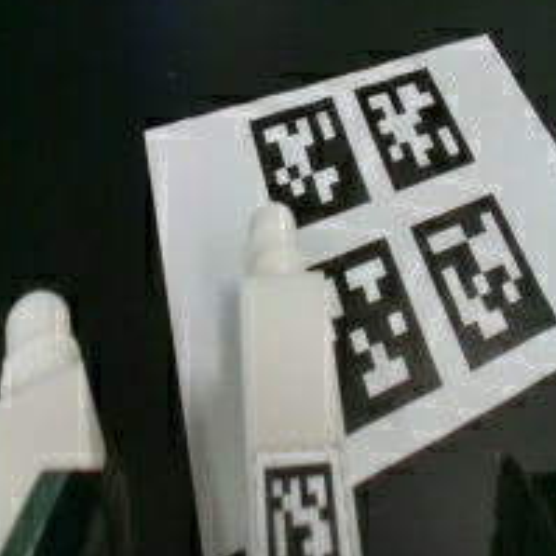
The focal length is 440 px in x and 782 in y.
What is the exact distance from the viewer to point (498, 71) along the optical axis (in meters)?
0.262

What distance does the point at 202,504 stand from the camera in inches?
6.02

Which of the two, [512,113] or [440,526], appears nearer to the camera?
[440,526]

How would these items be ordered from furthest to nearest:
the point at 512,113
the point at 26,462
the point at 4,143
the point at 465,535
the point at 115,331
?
the point at 512,113 → the point at 4,143 → the point at 115,331 → the point at 465,535 → the point at 26,462

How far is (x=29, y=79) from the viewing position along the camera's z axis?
0.763ft

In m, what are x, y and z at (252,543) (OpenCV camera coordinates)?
(-0.007, 0.040, 0.119)

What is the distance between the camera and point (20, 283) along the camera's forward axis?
0.183 metres

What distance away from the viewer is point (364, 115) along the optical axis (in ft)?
0.781

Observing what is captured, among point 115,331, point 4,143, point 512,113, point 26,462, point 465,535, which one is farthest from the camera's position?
point 512,113

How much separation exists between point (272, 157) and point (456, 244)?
0.091 meters

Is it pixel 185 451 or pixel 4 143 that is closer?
pixel 185 451

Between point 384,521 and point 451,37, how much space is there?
18.9 centimetres

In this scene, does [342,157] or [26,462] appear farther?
[342,157]

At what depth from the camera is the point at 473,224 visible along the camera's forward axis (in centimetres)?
21.2

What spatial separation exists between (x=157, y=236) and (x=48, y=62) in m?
0.097

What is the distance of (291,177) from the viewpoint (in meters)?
0.217

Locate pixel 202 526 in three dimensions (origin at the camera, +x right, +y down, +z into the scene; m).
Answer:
(-0.025, 0.047, 0.150)

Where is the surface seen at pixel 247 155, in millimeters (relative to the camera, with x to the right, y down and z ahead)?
(-15, -35, 220)

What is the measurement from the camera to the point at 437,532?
0.154 metres

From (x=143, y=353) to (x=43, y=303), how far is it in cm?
3.6

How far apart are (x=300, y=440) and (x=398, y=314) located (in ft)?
0.247

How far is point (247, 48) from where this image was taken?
0.254 m

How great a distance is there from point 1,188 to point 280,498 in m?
0.159
